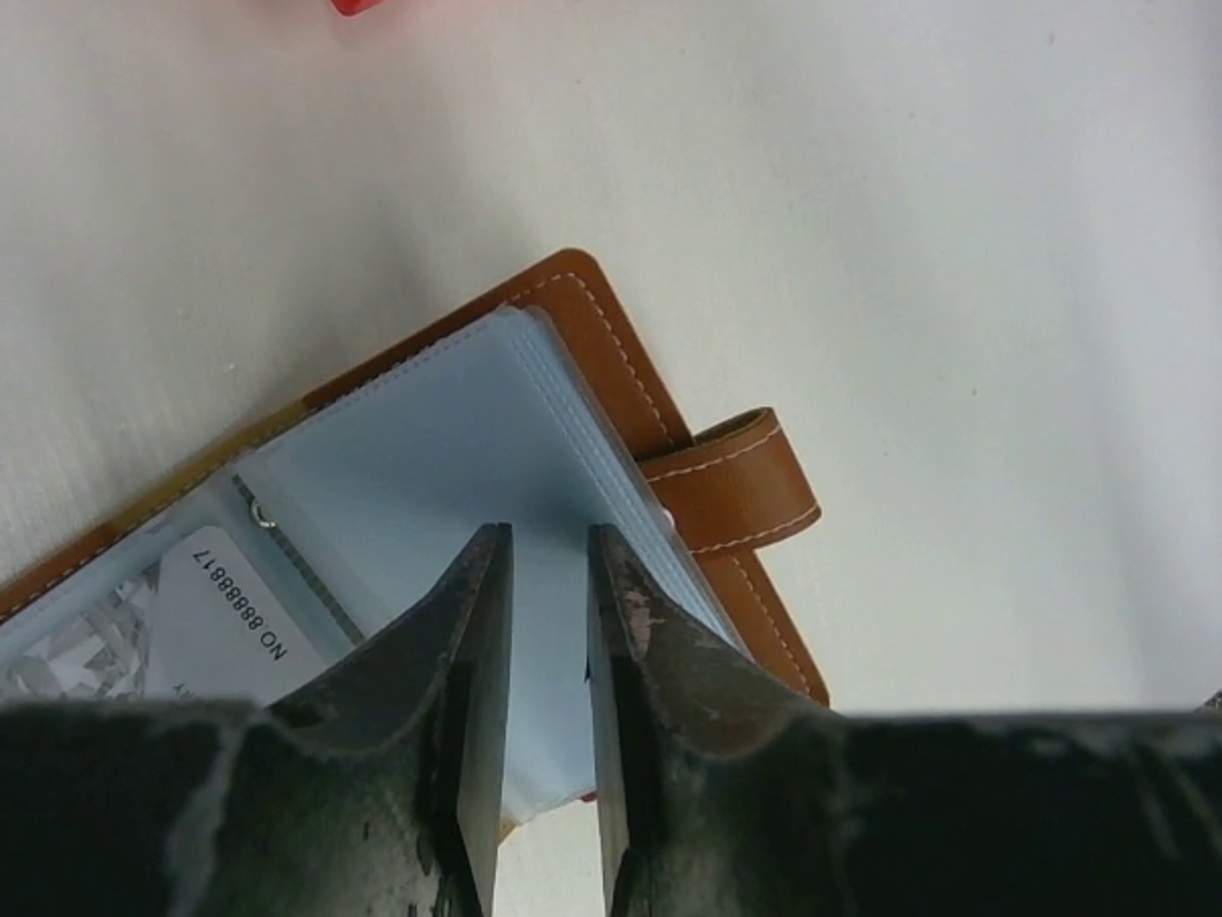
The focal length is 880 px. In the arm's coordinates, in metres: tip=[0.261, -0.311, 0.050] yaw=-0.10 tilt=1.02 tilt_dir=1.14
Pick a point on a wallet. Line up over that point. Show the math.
Wallet: at (506, 422)
Spot straight below the gripper: (548, 543)
Error right in the picture ~ -0.010 m
Error up in the picture ~ 0.020 m
Picture right, in the arm's axes = (cos(yaw), sin(yaw)) = (cos(-0.10), sin(-0.10)) = (0.995, -0.100)
Picture up, in the arm's axes = (-sin(yaw), cos(yaw)) = (0.100, 0.995)
Move = error right * picture right + error up * picture up = -0.010 * (0.995, -0.100) + 0.020 * (0.100, 0.995) = (-0.008, 0.021) m
Target = tip + move = (0.261, -0.311) + (-0.008, 0.021) = (0.253, -0.290) m
Length of the move = sqrt((-0.008)**2 + 0.021**2) = 0.022 m
Already lined up (within 0.02 m)? 0.022 >= 0.02, so no
